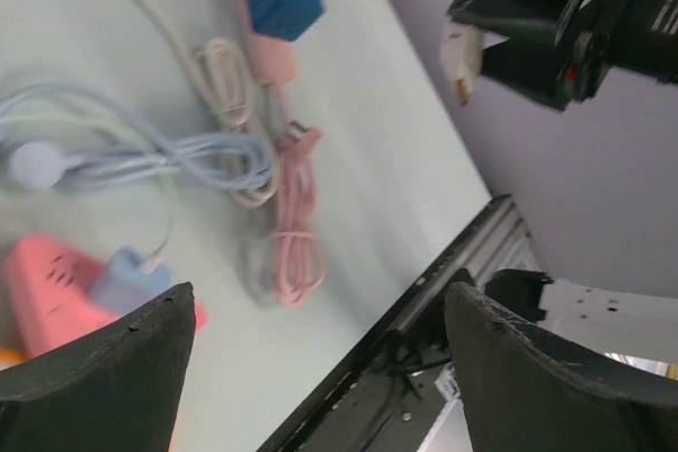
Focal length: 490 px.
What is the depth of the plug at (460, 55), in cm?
33.7
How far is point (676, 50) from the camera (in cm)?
28.8
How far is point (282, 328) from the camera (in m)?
0.49
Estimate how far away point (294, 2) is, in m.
0.48
